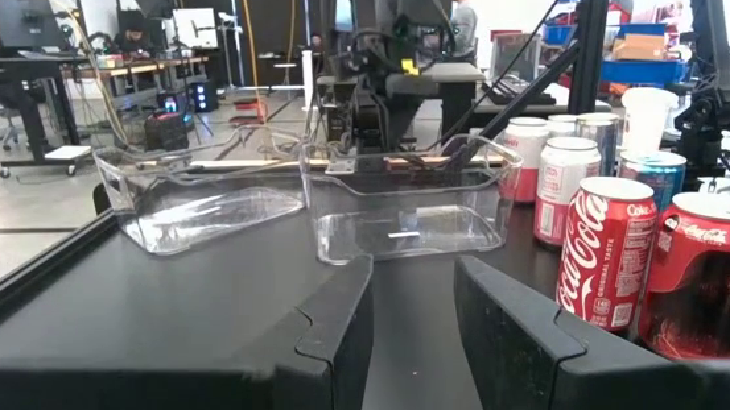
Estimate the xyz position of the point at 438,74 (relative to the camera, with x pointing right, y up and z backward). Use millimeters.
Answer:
(227, 401, -1298)

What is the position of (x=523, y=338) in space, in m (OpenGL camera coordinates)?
(0.025, -0.021, -0.066)

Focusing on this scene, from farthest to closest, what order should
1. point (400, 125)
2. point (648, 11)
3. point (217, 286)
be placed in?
point (648, 11), point (400, 125), point (217, 286)

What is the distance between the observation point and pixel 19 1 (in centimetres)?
341.5

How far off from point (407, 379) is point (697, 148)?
0.760 meters

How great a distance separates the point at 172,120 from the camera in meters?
4.214

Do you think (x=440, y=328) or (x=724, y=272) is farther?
(x=440, y=328)

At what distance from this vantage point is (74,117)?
4221mm

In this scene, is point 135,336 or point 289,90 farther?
point 289,90

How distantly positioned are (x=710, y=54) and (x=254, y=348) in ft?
3.027

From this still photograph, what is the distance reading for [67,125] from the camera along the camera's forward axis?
13.669 ft

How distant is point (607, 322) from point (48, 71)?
4.578 meters

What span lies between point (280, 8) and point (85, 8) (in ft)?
5.594

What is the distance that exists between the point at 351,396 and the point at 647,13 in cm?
550.7

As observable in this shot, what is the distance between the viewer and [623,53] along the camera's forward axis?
4713 millimetres

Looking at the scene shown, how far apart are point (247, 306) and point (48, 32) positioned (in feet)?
14.242

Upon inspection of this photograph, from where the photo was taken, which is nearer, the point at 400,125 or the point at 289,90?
the point at 400,125

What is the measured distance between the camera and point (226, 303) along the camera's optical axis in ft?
1.358

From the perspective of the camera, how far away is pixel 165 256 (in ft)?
1.686

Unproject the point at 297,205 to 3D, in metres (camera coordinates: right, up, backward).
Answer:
(-0.102, 0.000, -0.660)

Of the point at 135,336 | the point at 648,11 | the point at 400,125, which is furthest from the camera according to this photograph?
the point at 648,11

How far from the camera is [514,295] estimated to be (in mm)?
78

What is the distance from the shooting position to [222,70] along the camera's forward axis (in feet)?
14.792
